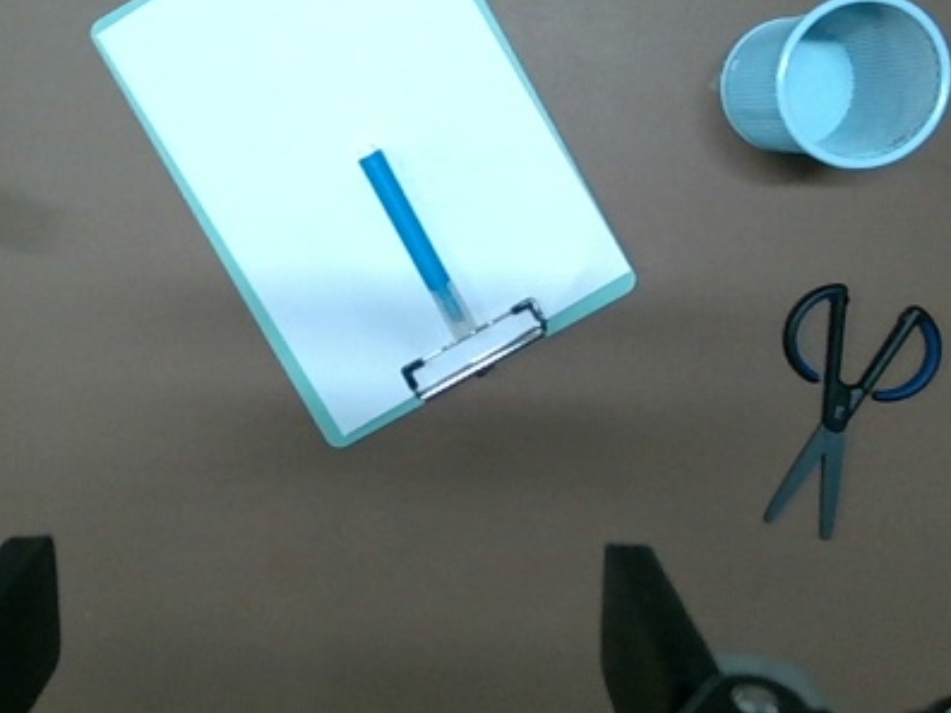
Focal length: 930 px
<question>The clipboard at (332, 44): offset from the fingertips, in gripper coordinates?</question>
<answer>left: 2.7 centimetres / up: 12.6 centimetres / forward: 42.8 centimetres</answer>
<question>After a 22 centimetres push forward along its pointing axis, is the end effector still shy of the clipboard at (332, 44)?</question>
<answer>yes</answer>
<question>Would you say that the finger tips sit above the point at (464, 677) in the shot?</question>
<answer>yes</answer>
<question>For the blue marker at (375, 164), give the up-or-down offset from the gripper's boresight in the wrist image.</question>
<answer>up: 5.2 centimetres</answer>
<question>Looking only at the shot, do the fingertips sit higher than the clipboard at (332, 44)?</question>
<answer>no</answer>
